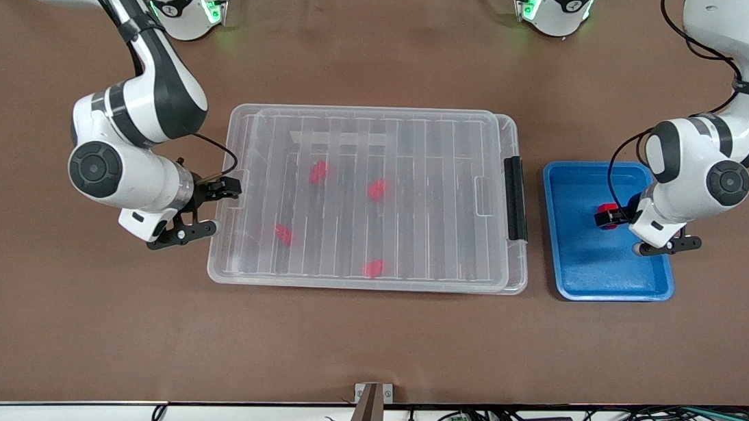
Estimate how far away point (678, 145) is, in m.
0.754
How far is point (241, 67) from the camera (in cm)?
127.2
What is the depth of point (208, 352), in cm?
100.6
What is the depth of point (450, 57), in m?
1.271
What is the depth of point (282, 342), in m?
1.011
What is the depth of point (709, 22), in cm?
65.4
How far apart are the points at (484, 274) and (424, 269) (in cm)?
11.6
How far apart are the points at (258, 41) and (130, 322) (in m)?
0.801
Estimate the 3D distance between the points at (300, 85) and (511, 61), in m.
0.591
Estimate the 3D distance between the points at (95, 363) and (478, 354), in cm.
84.5
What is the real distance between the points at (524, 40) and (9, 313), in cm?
147.1
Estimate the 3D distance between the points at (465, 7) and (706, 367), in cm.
107.1
